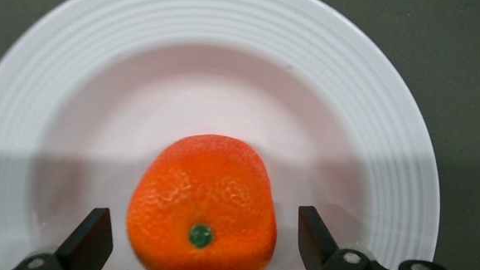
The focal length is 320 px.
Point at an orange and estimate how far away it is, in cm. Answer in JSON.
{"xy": [201, 217], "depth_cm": 12.2}
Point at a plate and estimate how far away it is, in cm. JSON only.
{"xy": [160, 56], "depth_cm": 15.5}
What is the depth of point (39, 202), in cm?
15.4
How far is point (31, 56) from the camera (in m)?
0.144
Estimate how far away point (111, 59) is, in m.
0.150
